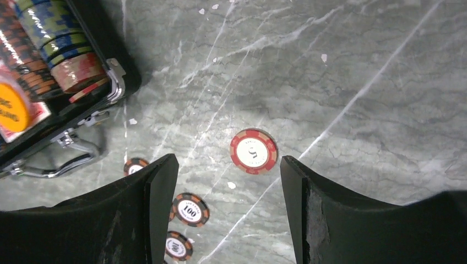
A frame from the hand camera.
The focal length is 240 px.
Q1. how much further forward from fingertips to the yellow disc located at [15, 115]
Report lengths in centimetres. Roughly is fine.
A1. 7 cm

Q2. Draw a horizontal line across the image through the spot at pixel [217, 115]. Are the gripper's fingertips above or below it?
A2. below

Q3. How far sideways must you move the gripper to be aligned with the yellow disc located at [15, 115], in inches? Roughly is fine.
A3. left: 8 in

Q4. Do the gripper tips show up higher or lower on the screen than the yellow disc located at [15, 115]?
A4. lower

